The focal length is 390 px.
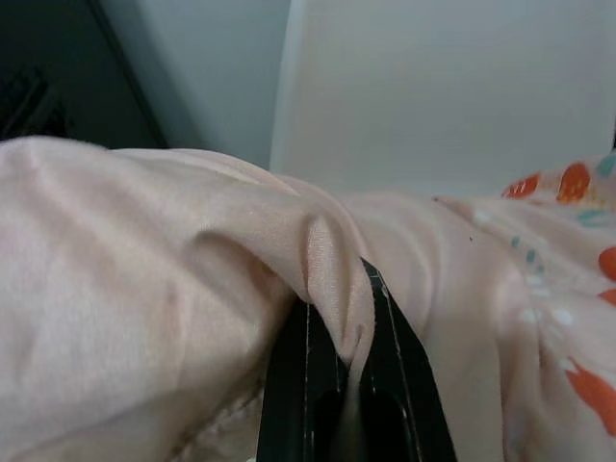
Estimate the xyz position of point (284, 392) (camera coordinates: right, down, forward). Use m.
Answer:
(-0.005, 0.028, 0.068)

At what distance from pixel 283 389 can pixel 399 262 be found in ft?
0.20

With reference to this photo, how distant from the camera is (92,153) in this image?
87 millimetres

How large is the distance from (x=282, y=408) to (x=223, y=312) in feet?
0.07

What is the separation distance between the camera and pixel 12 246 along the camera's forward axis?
7.4cm

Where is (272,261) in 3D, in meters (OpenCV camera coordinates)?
(-0.007, 0.006, 0.072)

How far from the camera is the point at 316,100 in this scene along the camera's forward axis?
42.5 cm

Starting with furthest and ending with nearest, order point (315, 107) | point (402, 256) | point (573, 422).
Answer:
1. point (315, 107)
2. point (402, 256)
3. point (573, 422)

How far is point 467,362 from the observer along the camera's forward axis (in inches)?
3.92

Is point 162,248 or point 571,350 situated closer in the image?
point 162,248

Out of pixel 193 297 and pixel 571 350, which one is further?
pixel 571 350

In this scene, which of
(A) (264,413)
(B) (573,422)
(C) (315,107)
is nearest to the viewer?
(A) (264,413)

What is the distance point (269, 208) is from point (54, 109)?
0.45 meters

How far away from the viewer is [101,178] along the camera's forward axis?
0.08 meters

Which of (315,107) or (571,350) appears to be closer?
(571,350)

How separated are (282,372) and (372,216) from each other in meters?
0.07

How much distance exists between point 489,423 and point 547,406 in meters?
0.02

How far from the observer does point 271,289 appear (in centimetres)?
7.7

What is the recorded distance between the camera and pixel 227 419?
78mm

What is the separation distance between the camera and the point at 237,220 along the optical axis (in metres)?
0.07

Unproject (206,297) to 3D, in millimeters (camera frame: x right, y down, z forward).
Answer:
(-19, 13, 73)

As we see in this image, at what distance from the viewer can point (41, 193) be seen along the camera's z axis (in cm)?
8.1

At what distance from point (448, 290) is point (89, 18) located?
0.66 m
